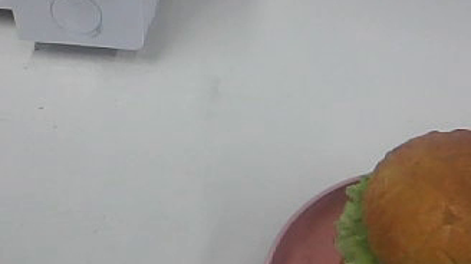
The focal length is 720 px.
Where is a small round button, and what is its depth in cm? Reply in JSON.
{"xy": [76, 15], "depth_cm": 49.5}
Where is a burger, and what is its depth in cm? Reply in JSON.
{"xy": [465, 208], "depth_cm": 31.3}
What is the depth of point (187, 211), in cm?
43.5
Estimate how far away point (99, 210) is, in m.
0.43
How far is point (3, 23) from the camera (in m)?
0.55
